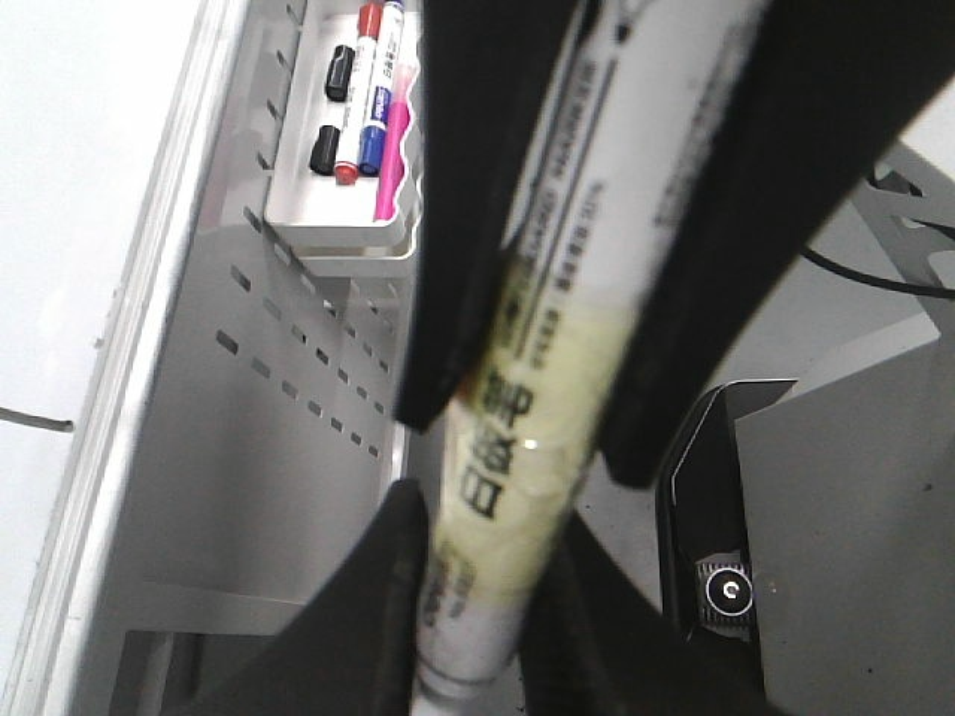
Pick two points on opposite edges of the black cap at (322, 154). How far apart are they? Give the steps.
True size ≈ 3.3 cm
Endpoints: (320, 173), (327, 126)
Apparent size = sqrt((327 - 320)^2 + (173 - 126)^2) = 48 px
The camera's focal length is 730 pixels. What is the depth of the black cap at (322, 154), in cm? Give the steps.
Depth = focal length * true size / apparent size = 730 * 3.3 / 48 = 50.2 cm
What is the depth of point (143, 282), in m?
0.272
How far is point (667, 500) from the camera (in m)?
0.953
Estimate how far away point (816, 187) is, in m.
0.074
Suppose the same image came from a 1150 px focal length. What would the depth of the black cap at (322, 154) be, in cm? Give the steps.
Depth = focal length * true size / apparent size = 1150 * 3.3 / 48 = 79.1 cm
